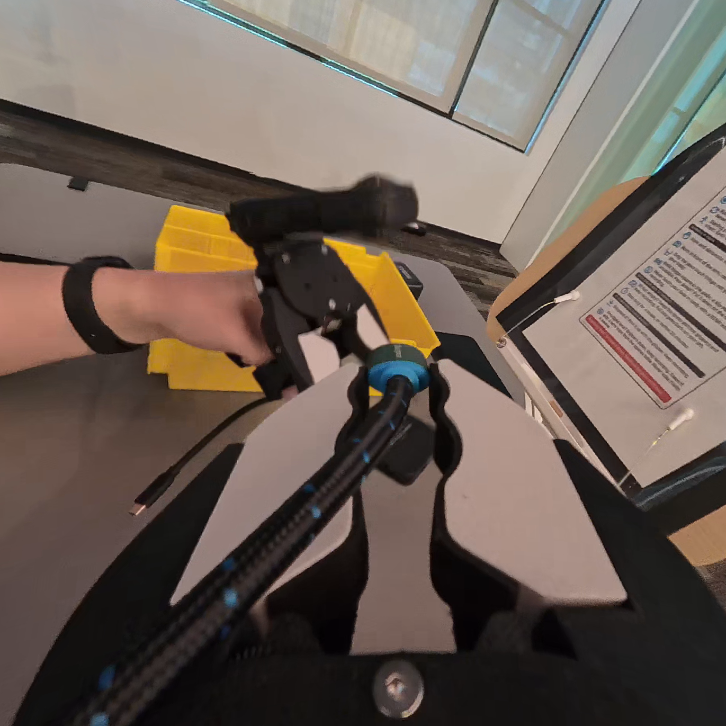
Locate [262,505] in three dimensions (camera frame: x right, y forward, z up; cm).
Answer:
(-1.8, 8.0, -2.7)

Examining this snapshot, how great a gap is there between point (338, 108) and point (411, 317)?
266.2 centimetres

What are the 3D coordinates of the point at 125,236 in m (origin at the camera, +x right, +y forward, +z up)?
(-0.317, 0.634, 0.169)

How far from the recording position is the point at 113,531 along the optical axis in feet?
1.093

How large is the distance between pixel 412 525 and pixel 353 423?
1.153ft

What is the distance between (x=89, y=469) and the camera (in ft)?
1.196

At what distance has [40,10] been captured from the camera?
2213 mm

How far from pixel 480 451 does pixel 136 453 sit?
1.232 feet

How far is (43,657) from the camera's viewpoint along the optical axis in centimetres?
26.6

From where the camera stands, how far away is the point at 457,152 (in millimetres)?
3108

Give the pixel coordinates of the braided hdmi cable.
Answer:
(248, 581)

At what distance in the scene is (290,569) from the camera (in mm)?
67

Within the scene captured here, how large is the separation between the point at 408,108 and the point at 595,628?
128.42 inches

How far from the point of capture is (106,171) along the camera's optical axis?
7.602 ft

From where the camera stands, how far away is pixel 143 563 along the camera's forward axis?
2.80 inches

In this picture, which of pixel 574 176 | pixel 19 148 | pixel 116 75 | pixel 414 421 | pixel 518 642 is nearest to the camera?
pixel 518 642

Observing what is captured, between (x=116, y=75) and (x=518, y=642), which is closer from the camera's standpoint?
(x=518, y=642)

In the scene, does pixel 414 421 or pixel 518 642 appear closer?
pixel 518 642
